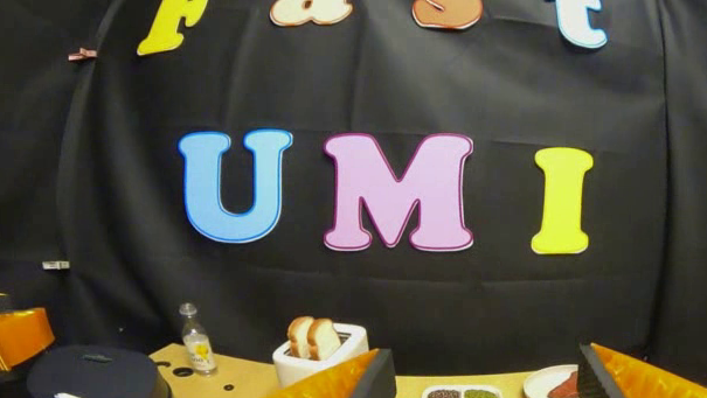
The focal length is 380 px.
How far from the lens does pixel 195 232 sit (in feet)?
3.19

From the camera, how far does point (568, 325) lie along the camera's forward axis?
2.794ft

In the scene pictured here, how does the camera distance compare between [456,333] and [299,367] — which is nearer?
[299,367]

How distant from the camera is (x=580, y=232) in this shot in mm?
855

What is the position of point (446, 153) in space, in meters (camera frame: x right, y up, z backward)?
(0.226, 0.127, -0.892)

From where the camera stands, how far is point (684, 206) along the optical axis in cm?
76.7

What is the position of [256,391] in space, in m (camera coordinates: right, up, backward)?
(-0.263, -0.483, -0.740)

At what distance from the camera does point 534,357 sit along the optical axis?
0.86 metres

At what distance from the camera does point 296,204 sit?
936 mm

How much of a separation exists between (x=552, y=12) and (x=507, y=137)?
48.3cm

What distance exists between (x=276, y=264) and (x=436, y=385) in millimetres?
503

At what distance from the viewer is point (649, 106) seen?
836mm

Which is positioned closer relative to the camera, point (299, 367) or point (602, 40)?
point (299, 367)

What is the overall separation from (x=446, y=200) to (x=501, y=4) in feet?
2.17

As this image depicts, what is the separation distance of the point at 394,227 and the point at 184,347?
75.5 centimetres

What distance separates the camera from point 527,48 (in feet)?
2.87

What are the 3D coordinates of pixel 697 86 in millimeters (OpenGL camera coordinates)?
(1010, 404, -736)

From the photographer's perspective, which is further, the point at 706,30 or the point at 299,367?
the point at 706,30

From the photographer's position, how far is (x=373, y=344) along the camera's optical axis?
91.1 centimetres

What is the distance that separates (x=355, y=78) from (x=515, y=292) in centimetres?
74.6

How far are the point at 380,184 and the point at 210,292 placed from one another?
0.58 meters
